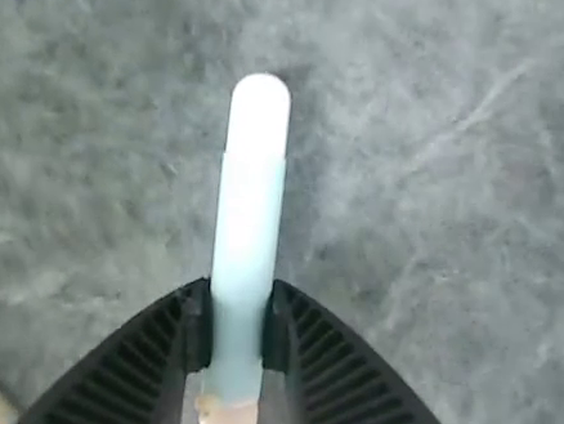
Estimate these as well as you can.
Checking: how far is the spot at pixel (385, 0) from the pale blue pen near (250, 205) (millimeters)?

About 51 mm.

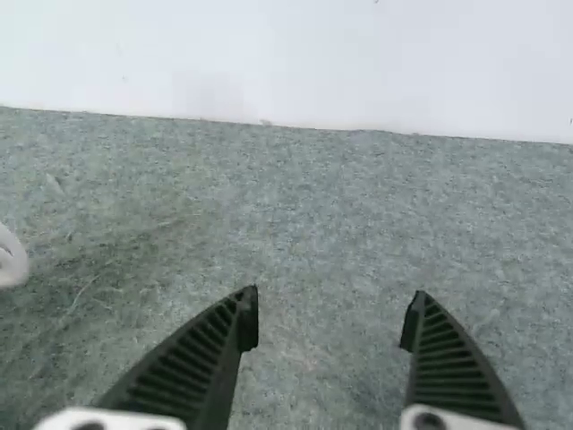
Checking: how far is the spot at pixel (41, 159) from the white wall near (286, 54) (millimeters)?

About 247 mm.

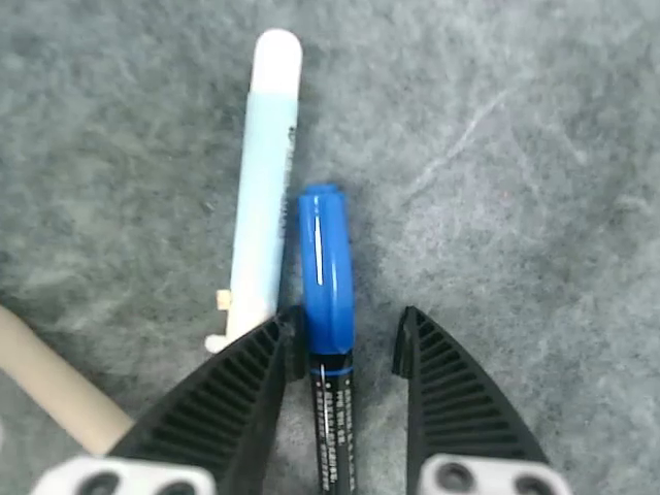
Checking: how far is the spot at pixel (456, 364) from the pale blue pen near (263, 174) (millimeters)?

About 61 mm.

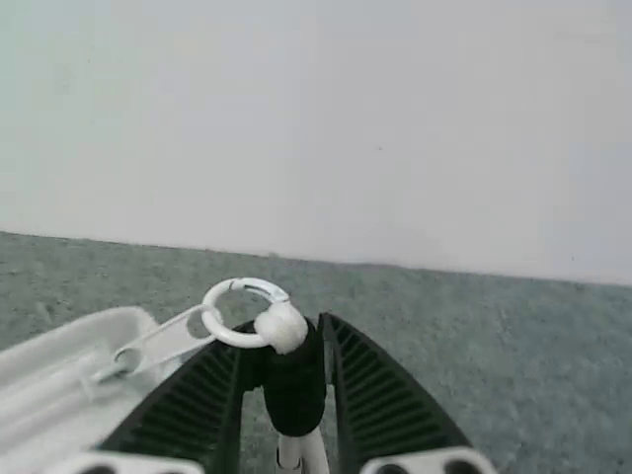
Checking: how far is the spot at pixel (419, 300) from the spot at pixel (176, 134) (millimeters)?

About 263 mm.

